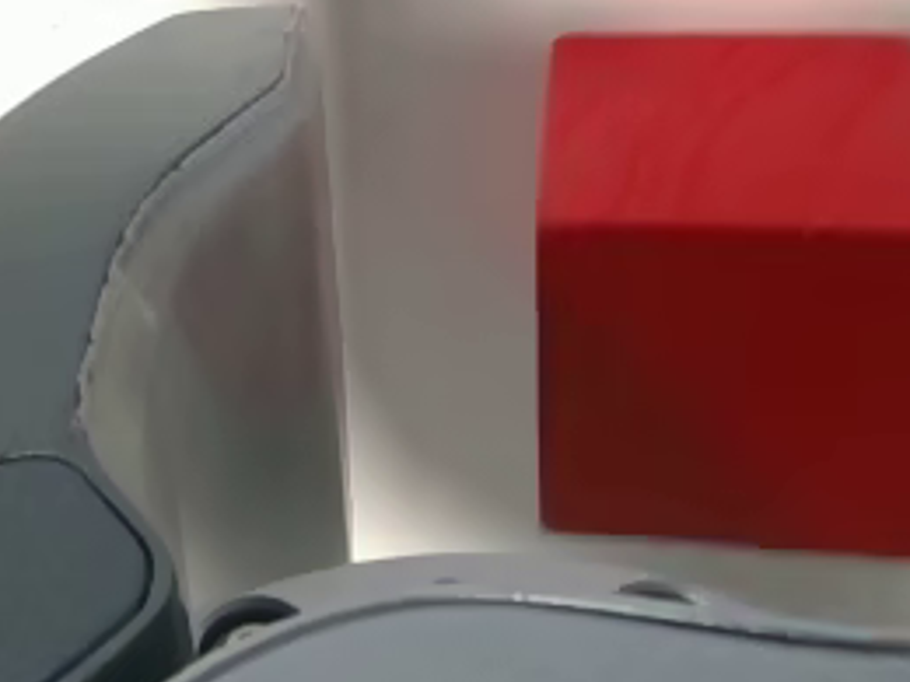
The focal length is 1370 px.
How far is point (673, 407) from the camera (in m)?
0.130
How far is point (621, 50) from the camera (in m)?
0.152
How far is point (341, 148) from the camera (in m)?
0.172
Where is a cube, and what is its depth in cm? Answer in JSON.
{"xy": [761, 306], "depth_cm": 12.4}
